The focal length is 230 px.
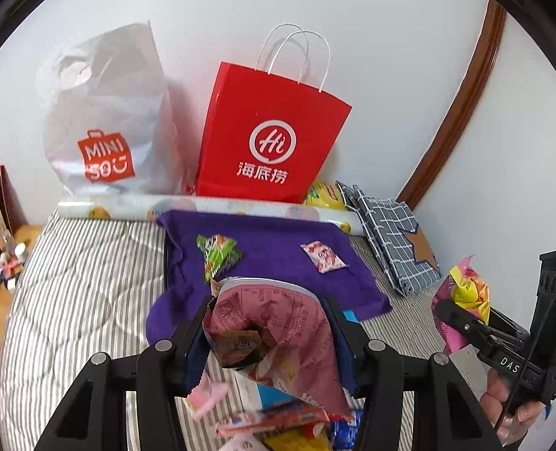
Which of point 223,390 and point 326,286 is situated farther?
point 326,286

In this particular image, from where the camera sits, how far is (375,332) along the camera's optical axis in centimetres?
33.0

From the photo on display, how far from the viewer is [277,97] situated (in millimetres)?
337

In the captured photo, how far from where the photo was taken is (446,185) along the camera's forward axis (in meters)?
0.610

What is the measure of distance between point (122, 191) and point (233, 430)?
0.370 m

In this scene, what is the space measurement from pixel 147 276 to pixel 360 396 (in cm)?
29.7

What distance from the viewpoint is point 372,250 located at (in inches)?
20.98

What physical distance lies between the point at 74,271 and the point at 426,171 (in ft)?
3.065

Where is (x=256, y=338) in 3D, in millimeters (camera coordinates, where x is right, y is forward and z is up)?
(-9, 87, -47)

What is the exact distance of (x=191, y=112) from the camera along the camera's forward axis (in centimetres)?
40.1

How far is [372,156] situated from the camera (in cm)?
61.1

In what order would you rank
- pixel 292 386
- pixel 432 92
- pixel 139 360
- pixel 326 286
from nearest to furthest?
pixel 139 360 → pixel 292 386 → pixel 326 286 → pixel 432 92

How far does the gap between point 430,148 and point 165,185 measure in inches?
30.80

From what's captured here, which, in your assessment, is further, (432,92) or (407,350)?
(432,92)

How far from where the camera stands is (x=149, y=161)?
309 mm

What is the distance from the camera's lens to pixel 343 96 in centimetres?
46.2

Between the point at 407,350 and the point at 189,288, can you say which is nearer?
the point at 189,288

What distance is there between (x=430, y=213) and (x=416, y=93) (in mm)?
400

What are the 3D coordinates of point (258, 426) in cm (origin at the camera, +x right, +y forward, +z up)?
(-1.6, 15.2, -18.4)

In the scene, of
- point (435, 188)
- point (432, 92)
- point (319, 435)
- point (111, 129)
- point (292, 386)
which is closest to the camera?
point (292, 386)

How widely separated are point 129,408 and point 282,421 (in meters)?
0.155

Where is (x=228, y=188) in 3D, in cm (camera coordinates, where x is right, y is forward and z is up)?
(-9.3, 43.2, 7.3)

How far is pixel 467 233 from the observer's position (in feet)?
1.736
